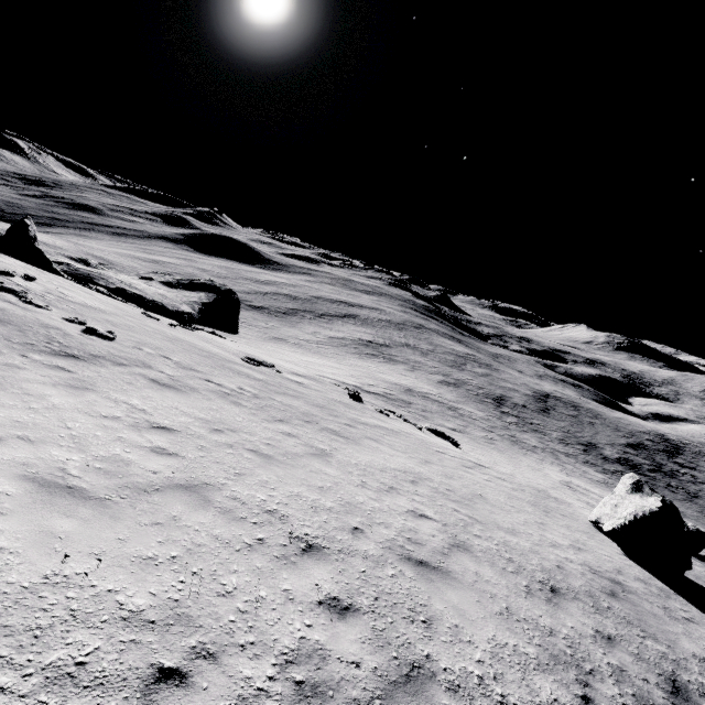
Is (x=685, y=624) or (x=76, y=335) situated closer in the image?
(x=685, y=624)

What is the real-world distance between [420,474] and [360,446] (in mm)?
2129

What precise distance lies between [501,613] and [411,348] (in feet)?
200

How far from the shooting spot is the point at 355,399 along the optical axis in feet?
73.8

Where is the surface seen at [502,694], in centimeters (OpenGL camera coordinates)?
(198, -450, -464)

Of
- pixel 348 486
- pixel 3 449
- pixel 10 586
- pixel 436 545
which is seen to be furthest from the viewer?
pixel 348 486

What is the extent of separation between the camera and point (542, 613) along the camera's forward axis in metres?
6.82

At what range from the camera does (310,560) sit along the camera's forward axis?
548 cm

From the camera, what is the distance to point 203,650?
3.47m

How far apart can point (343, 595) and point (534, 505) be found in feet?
36.4

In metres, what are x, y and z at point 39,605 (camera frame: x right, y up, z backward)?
(-2.74, -2.21, -3.09)

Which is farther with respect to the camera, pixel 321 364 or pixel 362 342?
pixel 362 342

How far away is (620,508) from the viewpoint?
12.7 metres

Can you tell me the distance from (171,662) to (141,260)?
91.2m

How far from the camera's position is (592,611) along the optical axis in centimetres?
757

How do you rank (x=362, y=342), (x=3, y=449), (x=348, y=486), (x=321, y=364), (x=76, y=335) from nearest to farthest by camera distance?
(x=3, y=449)
(x=348, y=486)
(x=76, y=335)
(x=321, y=364)
(x=362, y=342)

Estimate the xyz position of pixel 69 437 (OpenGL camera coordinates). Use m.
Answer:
(-4.63, -1.40, -5.78)

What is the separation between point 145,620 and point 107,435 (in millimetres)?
3880

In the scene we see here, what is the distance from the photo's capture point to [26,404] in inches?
245

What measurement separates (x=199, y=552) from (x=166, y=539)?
0.47m

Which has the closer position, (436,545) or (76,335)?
(436,545)

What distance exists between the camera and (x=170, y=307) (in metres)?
35.4

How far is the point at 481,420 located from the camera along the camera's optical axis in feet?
116
